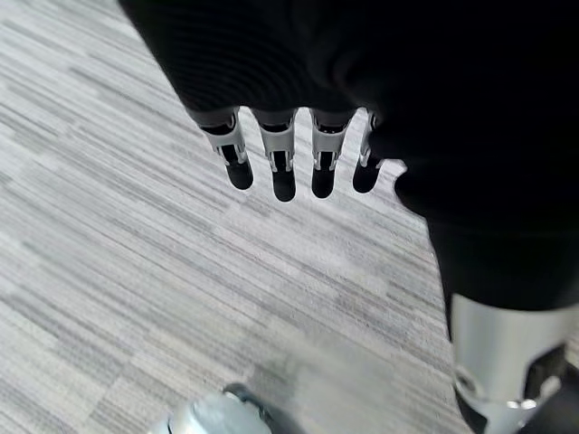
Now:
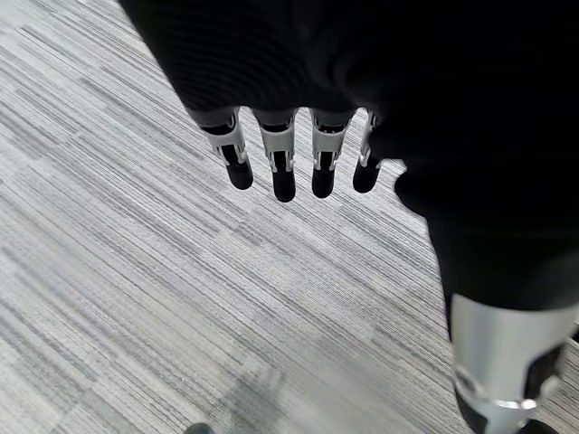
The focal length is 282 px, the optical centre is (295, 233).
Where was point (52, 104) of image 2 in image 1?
[46, 97]
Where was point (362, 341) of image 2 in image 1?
[377, 296]
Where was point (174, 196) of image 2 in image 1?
[180, 177]
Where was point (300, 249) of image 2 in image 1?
[310, 215]
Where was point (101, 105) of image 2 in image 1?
[94, 92]
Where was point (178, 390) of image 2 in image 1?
[211, 355]
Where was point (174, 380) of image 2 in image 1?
[206, 347]
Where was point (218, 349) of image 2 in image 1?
[243, 315]
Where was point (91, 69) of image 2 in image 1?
[79, 57]
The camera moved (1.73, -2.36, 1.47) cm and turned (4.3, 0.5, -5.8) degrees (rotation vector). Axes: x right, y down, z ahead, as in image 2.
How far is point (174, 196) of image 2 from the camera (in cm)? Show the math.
Same point in image 1: (180, 177)
Lens distortion: small
Without the rotation = (180, 177) rotated by (-4.3, -0.5, 5.8) degrees = (184, 187)
Parallax in x = 184 - 174 = 10 px
Pixels from centre = 184 - 295 = -111 px
Depth = (focal length * move right - pixels from centre * move ahead) / parallax = (282 * 1.73 - (-111) * 1.47) / 10 = (487.86 - (-163.17)) / 10 = 651.03 / 10 = 65.1 cm
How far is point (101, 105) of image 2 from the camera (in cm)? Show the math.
Same point in image 1: (94, 92)
Lens distortion: small
Without the rotation = (94, 92) rotated by (-4.3, -0.5, 5.8) degrees = (111, 98)
Parallax in x = 111 - 101 = 10 px
Pixels from centre = 111 - 295 = -184 px
Depth = (focal length * move right - pixels from centre * move ahead) / parallax = (282 * 1.73 - (-184) * 1.47) / 10 = (487.86 - (-270.48)) / 10 = 758.34 / 10 = 75.8 cm
